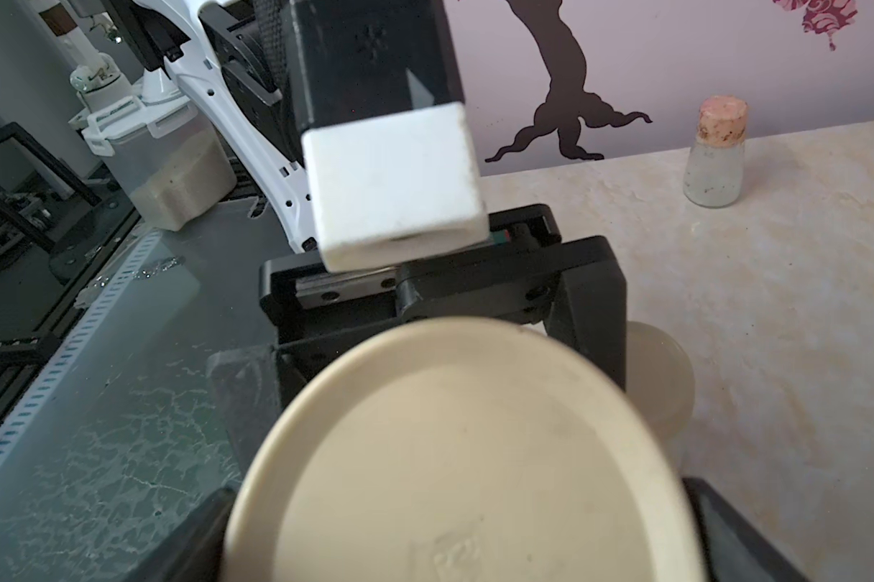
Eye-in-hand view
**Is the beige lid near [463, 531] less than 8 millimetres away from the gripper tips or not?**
No.

